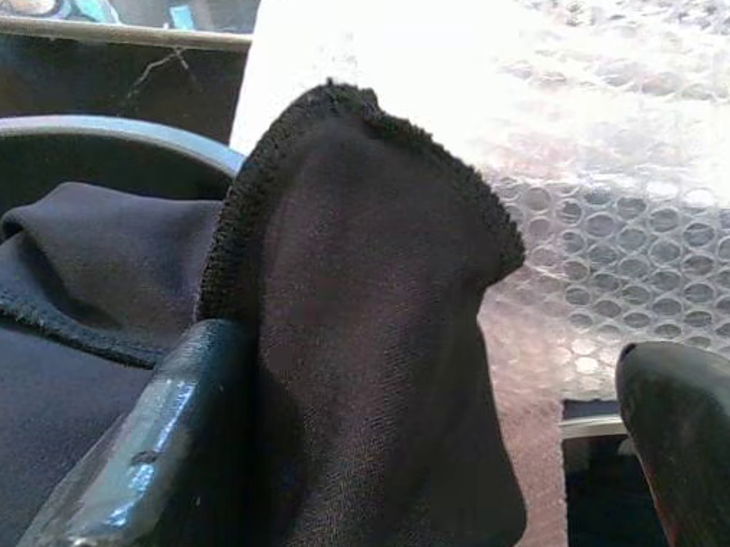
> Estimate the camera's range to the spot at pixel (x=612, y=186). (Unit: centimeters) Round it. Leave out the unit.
16
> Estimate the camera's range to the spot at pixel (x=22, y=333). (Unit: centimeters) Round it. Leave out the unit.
12
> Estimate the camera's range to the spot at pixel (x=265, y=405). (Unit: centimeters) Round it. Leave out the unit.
9
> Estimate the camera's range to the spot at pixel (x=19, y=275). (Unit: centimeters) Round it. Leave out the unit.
13
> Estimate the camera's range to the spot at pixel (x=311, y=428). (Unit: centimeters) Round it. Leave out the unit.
8
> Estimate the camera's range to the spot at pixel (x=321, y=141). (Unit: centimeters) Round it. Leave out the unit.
9
